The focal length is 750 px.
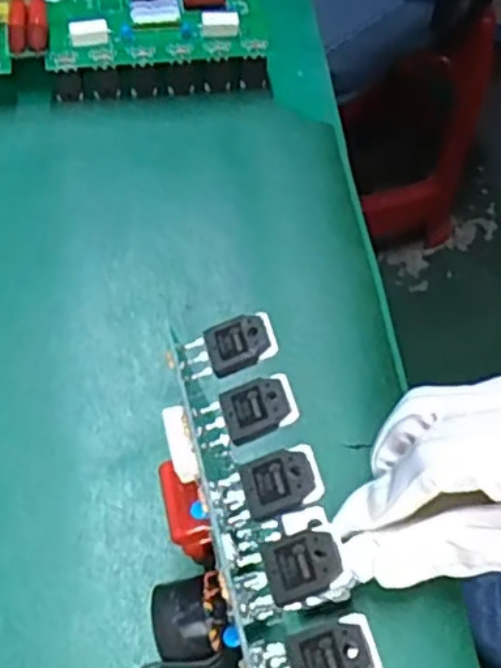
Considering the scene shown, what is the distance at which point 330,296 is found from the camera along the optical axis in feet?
1.273

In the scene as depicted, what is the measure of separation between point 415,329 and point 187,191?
87.1 cm

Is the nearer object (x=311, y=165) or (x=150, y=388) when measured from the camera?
(x=150, y=388)

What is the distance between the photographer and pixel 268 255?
405mm

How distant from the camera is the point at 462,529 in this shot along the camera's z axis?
0.919 feet

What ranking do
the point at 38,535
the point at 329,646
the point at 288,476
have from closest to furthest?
the point at 329,646, the point at 288,476, the point at 38,535

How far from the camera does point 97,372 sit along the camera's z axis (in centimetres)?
35.4

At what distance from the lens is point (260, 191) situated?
434 millimetres

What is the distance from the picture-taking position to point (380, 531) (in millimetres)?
297

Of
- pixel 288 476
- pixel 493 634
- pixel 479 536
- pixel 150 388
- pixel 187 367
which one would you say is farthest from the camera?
pixel 493 634

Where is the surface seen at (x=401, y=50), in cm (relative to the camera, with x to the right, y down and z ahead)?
(18.3, -34.5, 94.1)

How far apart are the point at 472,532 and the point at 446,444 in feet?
0.117

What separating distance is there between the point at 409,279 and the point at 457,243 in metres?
0.140

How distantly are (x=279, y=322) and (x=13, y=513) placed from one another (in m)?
0.154

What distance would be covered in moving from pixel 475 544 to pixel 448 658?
0.161 feet

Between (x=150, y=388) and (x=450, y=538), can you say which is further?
(x=150, y=388)

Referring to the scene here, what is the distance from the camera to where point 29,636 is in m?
0.284

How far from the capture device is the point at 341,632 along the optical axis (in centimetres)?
17.4

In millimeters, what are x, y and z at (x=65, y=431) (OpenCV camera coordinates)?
(-83, 44, 336)

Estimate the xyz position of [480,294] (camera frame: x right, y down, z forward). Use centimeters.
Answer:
(39.2, -6.7, 130.6)

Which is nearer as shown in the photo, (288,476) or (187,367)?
(288,476)

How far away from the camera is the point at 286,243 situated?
16.12 inches

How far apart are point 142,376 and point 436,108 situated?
4.151 feet
